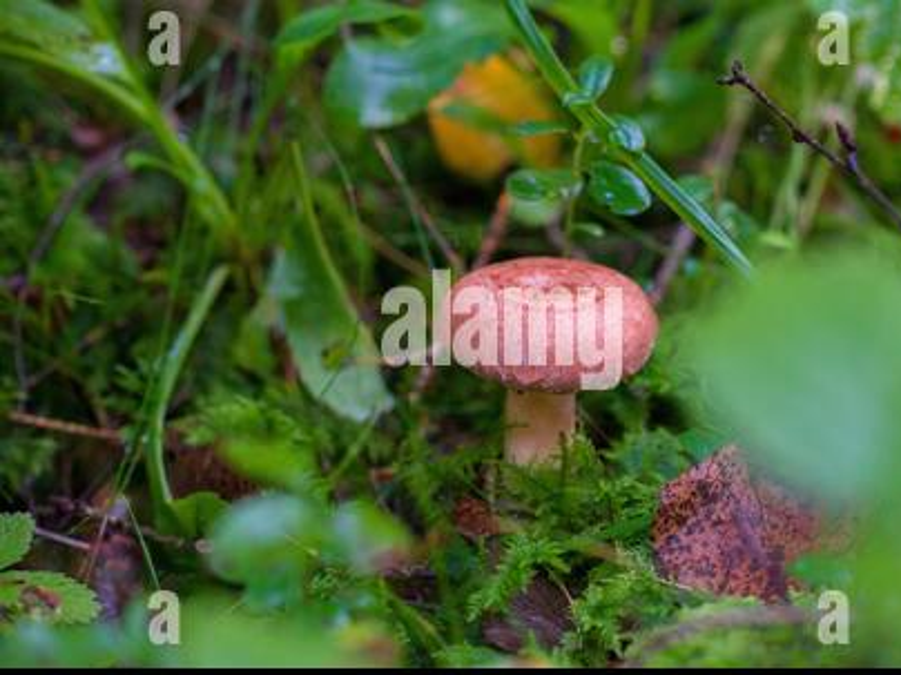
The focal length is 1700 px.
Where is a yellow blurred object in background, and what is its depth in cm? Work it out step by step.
Pixel: (498, 108)
Endpoints: (429, 119), (554, 119)
Span in pixels = 554 − 429 = 125 px
True span ≈ 4.8 cm
Depth = focal length × true span / span in pixels = 1700 × 4.8 / 125 = 65.3 cm
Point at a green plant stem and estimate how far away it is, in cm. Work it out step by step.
Pixel: (170, 384)
Endpoints: (154, 506), (217, 268)
Span in pixels = √((217 − 154)² + (506 − 268)²) = 246 px
True span ≈ 7.7 cm
Depth = focal length × true span / span in pixels = 1700 × 7.7 / 246 = 53.2 cm
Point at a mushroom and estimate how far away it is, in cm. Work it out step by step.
Pixel: (549, 341)
Endpoints: (493, 379), (630, 279)
Span in pixels = √((630 − 493)² + (379 − 279)²) = 170 px
True span ≈ 4.6 cm
Depth = focal length × true span / span in pixels = 1700 × 4.6 / 170 = 46.0 cm
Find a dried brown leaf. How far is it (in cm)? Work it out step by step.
Pixel: (730, 531)
Endpoints: (659, 511), (815, 546)
Span in pixels = √((815 − 659)² + (546 − 511)²) = 160 px
True span ≈ 4.2 cm
Depth = focal length × true span / span in pixels = 1700 × 4.2 / 160 = 44.6 cm
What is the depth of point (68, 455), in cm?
54.9
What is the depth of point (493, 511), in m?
0.49
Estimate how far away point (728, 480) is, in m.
0.45
